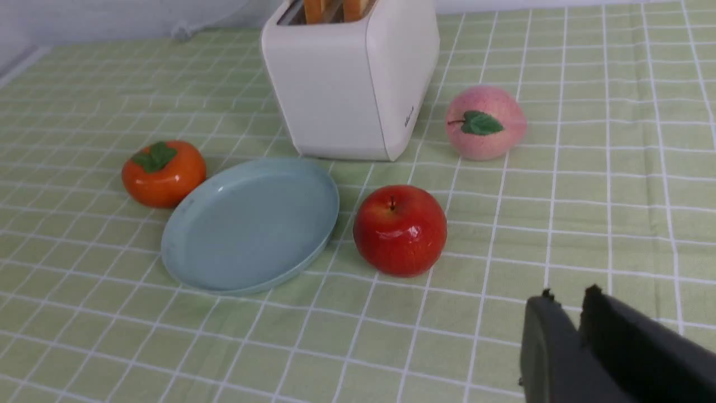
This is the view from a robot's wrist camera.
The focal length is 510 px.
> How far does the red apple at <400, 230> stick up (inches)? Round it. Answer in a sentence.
Its top is 3 in up.
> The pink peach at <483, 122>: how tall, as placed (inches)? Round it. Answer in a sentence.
Its top is 3 in up.
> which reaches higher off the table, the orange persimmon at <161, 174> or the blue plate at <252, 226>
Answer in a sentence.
It's the orange persimmon.
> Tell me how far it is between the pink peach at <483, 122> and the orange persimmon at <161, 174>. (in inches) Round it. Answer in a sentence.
I get 14 in.
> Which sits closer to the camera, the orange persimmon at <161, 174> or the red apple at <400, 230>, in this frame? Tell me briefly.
the red apple
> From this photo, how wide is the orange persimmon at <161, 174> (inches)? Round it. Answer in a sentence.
It measures about 3 in.
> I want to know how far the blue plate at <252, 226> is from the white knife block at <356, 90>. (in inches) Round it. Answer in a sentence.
I get 7 in.
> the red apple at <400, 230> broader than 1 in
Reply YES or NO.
YES
